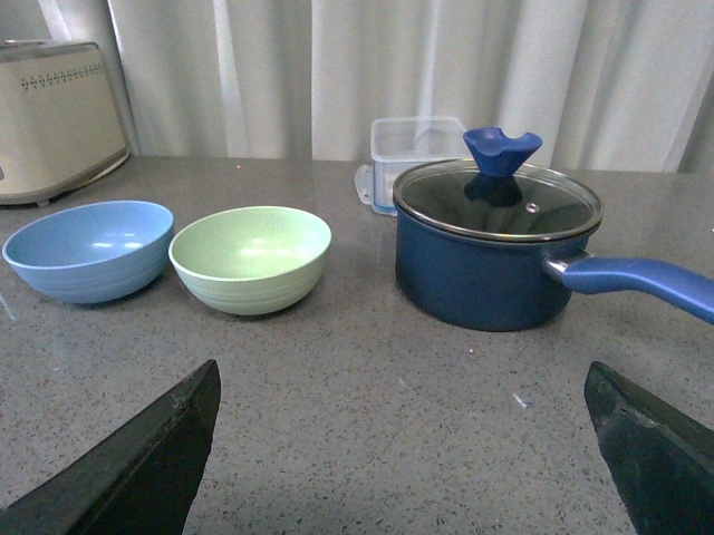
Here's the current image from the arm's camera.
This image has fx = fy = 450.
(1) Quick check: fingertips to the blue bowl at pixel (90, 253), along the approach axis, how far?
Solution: 30.8cm along the approach axis.
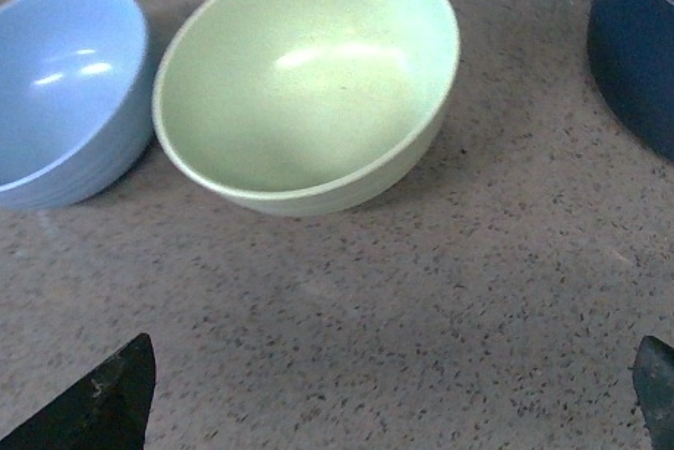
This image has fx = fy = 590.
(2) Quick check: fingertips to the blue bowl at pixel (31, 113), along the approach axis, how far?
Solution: 24.5cm along the approach axis.
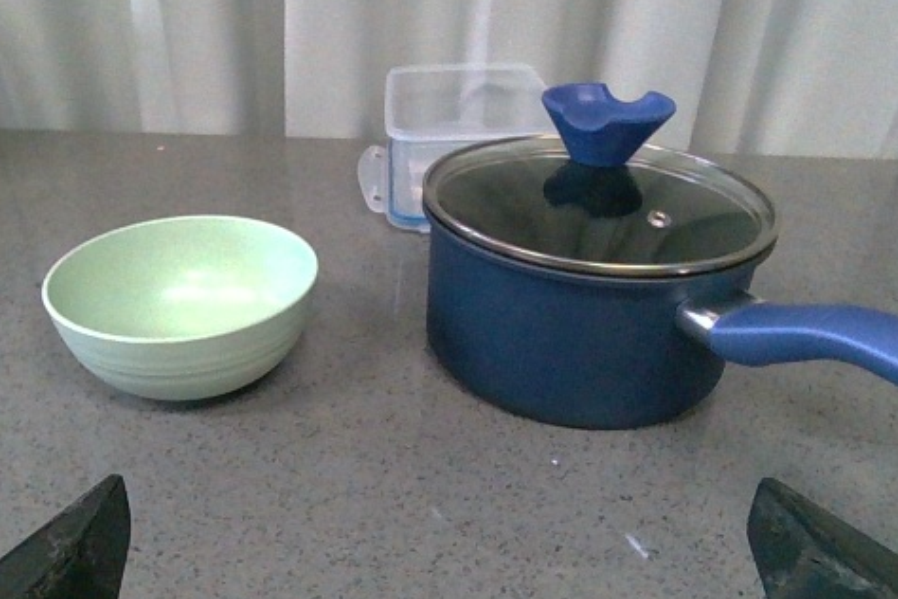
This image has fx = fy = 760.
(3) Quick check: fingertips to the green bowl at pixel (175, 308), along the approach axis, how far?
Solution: 29.7cm along the approach axis.
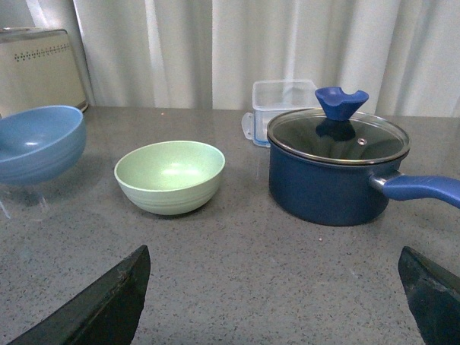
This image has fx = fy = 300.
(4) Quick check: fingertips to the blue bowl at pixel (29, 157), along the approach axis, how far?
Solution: 22.9cm along the approach axis.
